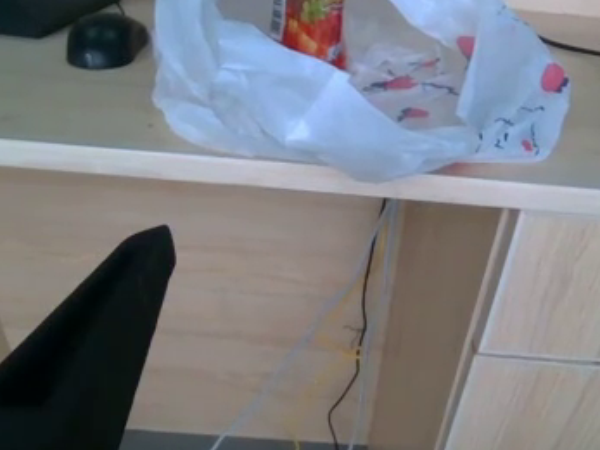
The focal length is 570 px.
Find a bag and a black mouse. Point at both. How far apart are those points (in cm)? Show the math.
Bag: at (422, 4), depth ≈ 48.3 cm
Black mouse: at (108, 37), depth ≈ 46.1 cm
Gap across the image ≈ 26.0 cm
Depth gap = 48.3 − 46.1 = 2.2 cm
Distance = √(gap across the image² + depth gap²) = √(26.0² + 2.2²) = 26.1 cm
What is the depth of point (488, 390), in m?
0.47
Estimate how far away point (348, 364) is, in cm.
110.2
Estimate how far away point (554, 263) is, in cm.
39.4
